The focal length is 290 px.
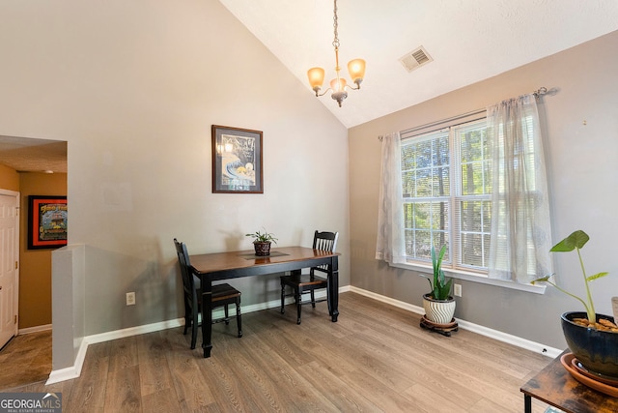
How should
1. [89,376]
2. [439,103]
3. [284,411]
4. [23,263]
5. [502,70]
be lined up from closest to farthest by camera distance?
[284,411], [89,376], [502,70], [439,103], [23,263]

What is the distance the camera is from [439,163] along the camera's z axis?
3.29 meters

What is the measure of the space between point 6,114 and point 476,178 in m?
4.41

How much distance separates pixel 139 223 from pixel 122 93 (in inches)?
52.5

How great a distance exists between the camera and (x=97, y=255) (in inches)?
110

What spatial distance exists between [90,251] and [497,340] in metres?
3.98

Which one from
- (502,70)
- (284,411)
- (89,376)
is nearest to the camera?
(284,411)

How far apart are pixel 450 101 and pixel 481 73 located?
39 cm

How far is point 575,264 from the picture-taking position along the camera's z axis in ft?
7.54

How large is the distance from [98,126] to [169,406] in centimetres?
256

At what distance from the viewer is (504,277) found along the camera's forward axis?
8.59 ft

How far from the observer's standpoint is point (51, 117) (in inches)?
104

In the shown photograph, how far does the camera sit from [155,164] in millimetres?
3055

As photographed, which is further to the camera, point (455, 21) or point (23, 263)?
point (23, 263)

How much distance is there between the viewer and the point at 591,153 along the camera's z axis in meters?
2.23

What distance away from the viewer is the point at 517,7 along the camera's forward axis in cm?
226

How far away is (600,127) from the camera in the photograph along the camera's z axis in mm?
2193

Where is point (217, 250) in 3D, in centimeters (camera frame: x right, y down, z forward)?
(-107, 51, 338)

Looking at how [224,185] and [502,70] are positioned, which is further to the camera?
[224,185]

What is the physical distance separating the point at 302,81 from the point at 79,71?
8.19ft

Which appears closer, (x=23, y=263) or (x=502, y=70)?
(x=502, y=70)

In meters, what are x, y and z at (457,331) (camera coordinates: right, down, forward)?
(1.51, 1.27, 2.92)

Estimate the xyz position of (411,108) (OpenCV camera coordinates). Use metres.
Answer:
(1.27, -1.20, 3.54)
